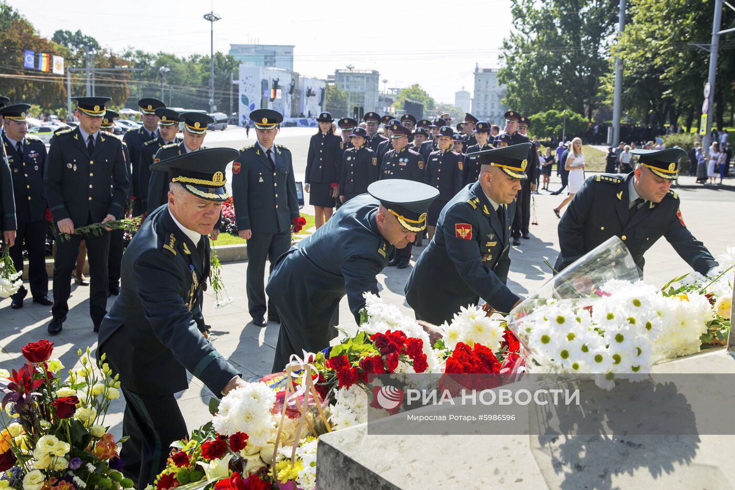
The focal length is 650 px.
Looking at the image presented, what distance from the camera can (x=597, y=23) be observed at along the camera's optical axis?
180 feet

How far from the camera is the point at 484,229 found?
164 inches

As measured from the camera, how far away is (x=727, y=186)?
2541 cm

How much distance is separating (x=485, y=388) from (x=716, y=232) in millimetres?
12607

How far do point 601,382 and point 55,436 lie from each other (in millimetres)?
1928

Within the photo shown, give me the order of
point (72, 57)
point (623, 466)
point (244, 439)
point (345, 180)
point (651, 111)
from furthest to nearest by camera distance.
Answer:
point (72, 57)
point (651, 111)
point (345, 180)
point (244, 439)
point (623, 466)

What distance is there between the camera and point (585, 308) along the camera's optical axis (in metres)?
2.08

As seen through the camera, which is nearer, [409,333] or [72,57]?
[409,333]

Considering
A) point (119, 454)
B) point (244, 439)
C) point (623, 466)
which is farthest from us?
point (119, 454)

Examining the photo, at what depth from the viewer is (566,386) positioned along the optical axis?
6.11 feet

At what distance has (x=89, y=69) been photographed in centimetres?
5981

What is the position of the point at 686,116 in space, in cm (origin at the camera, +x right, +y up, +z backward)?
(2344, 940, -4797)

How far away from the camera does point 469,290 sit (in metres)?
4.32

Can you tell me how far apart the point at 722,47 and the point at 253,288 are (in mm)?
31031

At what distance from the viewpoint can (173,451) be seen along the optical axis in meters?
2.66

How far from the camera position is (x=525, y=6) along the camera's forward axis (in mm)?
58312

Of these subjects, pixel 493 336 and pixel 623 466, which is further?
pixel 493 336

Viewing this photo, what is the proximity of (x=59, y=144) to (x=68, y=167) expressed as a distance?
0.78 ft

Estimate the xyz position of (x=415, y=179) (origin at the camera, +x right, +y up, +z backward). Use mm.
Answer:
(846, 1159, -11641)

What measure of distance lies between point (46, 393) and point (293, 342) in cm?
167

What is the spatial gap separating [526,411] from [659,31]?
35294 mm

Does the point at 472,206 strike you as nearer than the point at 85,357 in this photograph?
No

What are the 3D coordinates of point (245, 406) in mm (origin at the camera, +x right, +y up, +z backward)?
(-394, -525, -2121)
